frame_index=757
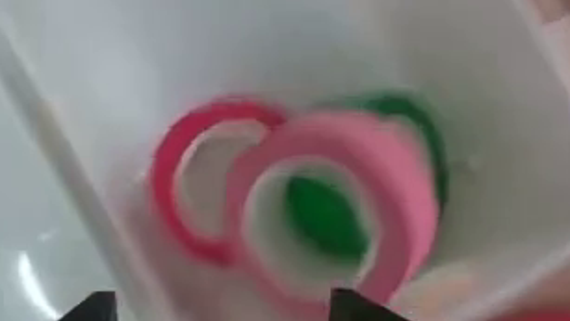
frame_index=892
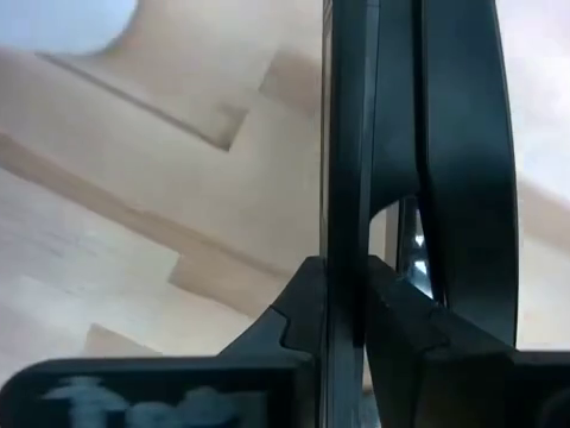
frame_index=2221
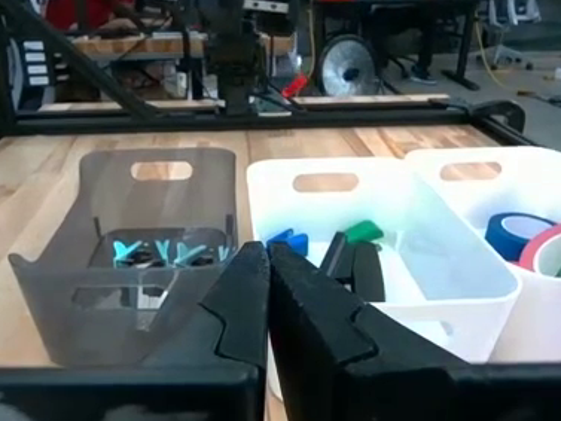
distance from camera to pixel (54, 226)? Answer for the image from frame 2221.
around 46.3 centimetres

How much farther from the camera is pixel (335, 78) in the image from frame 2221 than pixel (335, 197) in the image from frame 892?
343.1 centimetres

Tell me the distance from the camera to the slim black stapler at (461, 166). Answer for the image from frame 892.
around 10.9 centimetres

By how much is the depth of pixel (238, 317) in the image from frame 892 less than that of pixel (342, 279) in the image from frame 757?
4.0 centimetres

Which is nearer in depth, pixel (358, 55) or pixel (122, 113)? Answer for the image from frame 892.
pixel (358, 55)

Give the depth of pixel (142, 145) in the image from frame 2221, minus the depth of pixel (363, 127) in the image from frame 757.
49.1 centimetres

